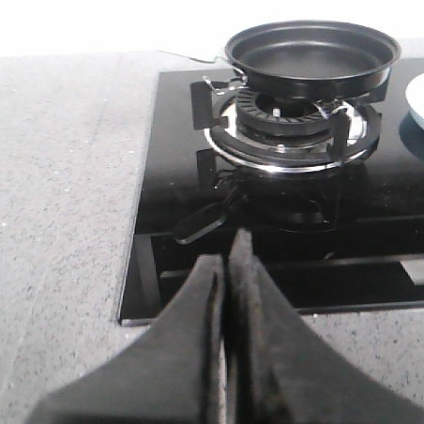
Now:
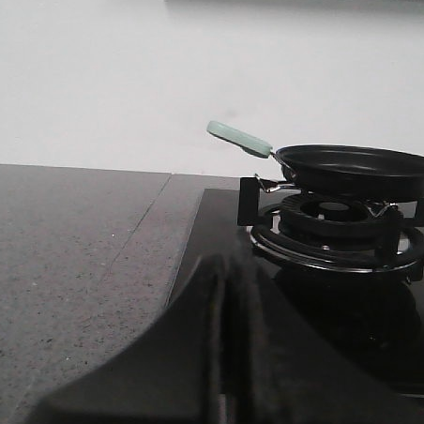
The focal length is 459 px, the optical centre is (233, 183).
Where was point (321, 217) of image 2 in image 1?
[276, 113]
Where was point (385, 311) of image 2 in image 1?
[332, 214]
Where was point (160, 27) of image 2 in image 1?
out of view
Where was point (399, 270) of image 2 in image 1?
[349, 162]
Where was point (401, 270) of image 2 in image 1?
[352, 161]
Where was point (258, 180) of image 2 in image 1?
[208, 84]
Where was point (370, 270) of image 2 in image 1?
[322, 167]
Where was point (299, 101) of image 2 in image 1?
out of view
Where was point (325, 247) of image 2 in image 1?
[280, 146]
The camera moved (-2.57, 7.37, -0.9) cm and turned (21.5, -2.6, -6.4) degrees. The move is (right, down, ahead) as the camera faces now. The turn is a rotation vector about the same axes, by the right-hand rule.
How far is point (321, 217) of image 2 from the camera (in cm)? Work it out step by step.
Same point in image 1: (276, 113)
Lens distortion: small
Without the rotation = (276, 113) rotated by (-21.5, 2.6, 6.4) degrees = (296, 294)
Parallax in y = 294 - 217 = 77 px
Pixels from centre = 294 - 183 = 111 px
Depth = (focal length * move down - pixels from centre * move ahead) / parallax = (459 * 7.37 - 111 * (-0.9)) / 77 = (3382.83 - (-99.9)) / 77 = 3482.73 / 77 = 45.2 cm
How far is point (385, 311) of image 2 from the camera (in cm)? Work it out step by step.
Same point in image 1: (332, 214)
Lens distortion: small
Without the rotation = (332, 214) rotated by (-21.5, 2.6, 6.4) degrees = (351, 416)
Parallax in y = 416 - 311 = 105 px
Pixels from centre = 416 - 183 = 233 px
Depth = (focal length * move down - pixels from centre * move ahead) / parallax = (459 * 7.37 - 233 * (-0.9)) / 105 = (3382.83 - (-209.7)) / 105 = 3592.53 / 105 = 34.2 cm
